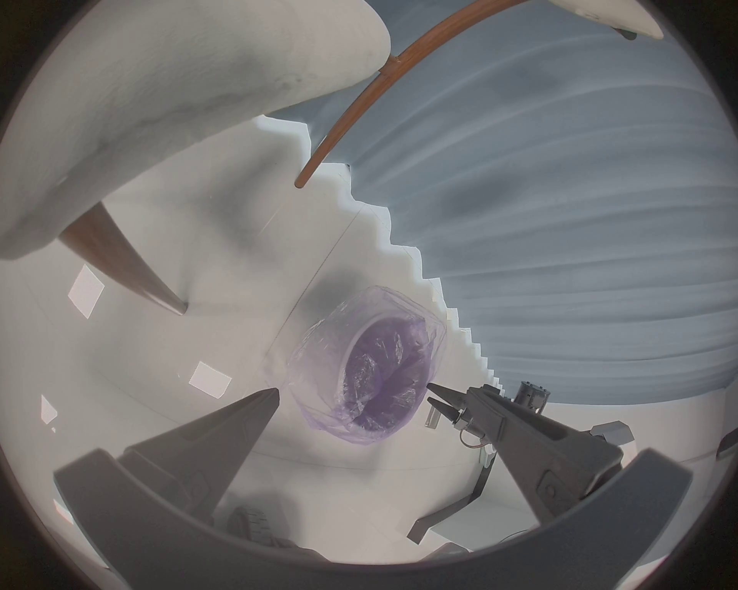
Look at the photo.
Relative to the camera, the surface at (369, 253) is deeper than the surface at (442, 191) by 134 millimeters.
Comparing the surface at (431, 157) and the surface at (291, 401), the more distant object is the surface at (291, 401).
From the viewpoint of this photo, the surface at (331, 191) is 558 millimeters away.
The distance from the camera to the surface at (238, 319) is 383 millimeters.
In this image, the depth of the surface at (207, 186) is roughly 338 millimeters.
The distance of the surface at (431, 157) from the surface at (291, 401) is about 660 millimeters.
